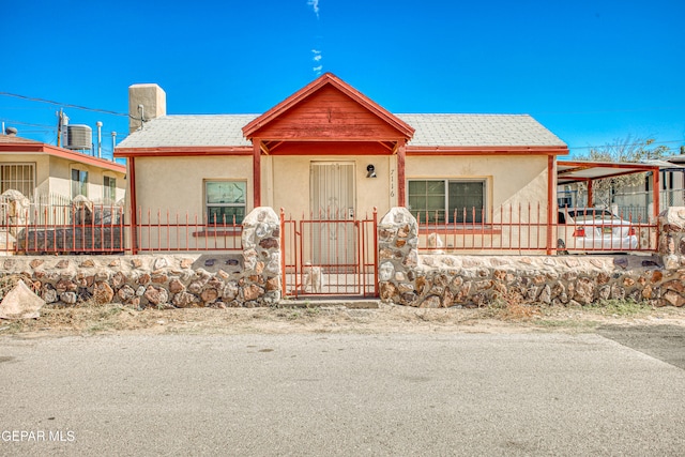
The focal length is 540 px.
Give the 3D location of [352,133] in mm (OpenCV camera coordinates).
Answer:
(187, -1755, 9977)

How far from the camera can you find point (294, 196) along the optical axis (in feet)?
39.9

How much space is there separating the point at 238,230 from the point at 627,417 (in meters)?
9.46

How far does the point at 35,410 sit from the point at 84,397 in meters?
0.37

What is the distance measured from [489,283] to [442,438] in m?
5.34

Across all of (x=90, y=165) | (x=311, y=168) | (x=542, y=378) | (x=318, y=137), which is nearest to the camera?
(x=542, y=378)

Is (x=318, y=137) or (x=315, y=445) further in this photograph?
(x=318, y=137)

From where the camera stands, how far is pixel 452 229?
40.6 feet

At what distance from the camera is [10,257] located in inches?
344

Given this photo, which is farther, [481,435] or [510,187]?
[510,187]

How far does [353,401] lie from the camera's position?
14.2 ft

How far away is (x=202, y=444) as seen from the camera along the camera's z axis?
11.6 feet

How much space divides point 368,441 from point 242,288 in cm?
525

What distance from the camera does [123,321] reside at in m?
7.61

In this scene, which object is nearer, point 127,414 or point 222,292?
point 127,414

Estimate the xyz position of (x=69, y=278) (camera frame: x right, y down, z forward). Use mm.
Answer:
(-4308, 793, 8531)

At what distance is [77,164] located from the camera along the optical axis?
18.7 meters

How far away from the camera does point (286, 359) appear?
5.67 meters

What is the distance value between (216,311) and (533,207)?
7882 mm

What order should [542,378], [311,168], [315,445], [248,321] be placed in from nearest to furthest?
1. [315,445]
2. [542,378]
3. [248,321]
4. [311,168]

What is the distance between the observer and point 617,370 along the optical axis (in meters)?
5.18

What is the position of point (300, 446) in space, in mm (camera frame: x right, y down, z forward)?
(-274, 1413, 3504)

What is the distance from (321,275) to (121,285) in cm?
318
